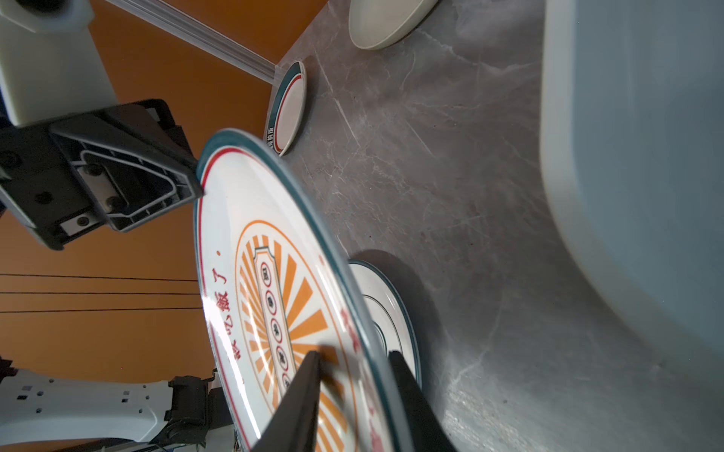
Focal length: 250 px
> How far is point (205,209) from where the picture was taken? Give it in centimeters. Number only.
14.8
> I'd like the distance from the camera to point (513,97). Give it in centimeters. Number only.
18.9
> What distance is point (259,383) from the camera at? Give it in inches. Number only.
6.1
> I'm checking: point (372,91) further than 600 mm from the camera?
No.
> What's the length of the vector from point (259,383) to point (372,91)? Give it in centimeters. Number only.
32.1
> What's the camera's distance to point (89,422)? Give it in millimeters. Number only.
333
